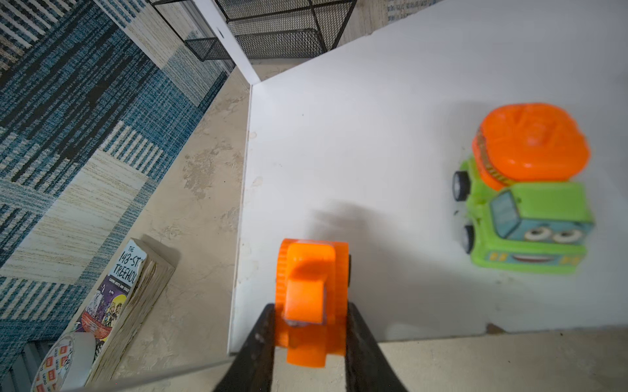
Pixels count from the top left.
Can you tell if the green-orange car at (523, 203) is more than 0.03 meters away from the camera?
yes
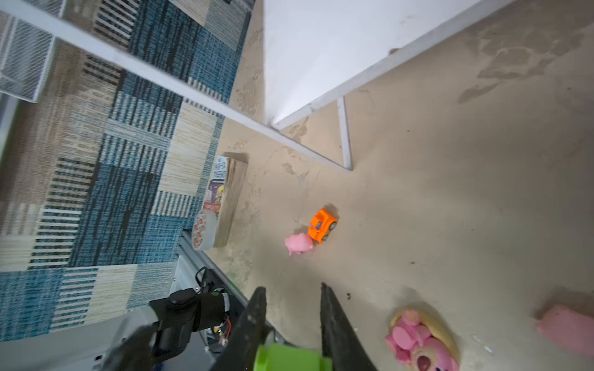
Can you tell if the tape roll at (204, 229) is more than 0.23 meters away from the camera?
yes
